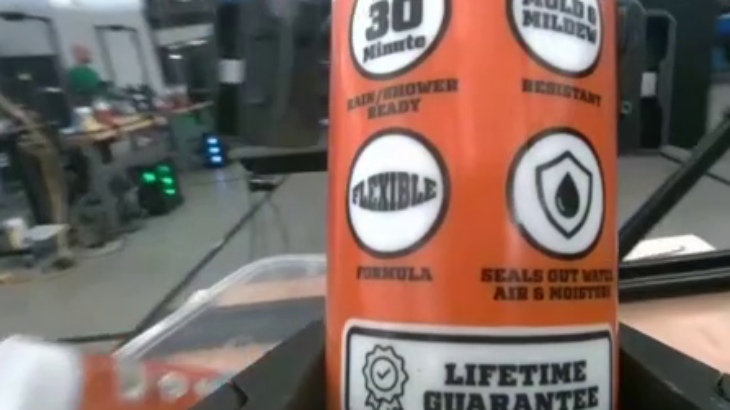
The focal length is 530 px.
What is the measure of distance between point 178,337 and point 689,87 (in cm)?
452.9

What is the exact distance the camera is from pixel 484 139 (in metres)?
0.07

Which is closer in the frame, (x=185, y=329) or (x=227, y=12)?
(x=227, y=12)

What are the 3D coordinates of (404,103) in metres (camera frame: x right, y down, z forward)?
(0.006, -0.014, 0.075)

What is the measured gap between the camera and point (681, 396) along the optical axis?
0.06 m

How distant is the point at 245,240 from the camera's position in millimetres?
3746

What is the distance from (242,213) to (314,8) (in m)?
4.34

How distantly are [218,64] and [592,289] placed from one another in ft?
0.61

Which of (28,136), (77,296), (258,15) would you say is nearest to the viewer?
(258,15)

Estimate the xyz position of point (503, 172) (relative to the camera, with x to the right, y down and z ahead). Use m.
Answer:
(0.019, -0.004, 0.070)

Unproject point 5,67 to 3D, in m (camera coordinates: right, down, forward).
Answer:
(-2.745, -1.044, 4.280)

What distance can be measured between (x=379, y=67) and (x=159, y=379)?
0.838 feet

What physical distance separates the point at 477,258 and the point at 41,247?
174.42 inches

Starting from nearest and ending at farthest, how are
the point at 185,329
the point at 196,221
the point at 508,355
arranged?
the point at 508,355, the point at 185,329, the point at 196,221

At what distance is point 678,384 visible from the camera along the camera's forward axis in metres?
0.07

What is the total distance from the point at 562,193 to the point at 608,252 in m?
0.01

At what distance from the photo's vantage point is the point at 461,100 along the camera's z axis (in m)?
0.07

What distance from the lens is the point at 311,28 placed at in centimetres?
20.4

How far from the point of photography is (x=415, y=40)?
0.07 m

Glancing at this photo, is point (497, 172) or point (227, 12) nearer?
point (497, 172)

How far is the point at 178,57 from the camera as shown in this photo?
528.7cm

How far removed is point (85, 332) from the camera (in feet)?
8.86
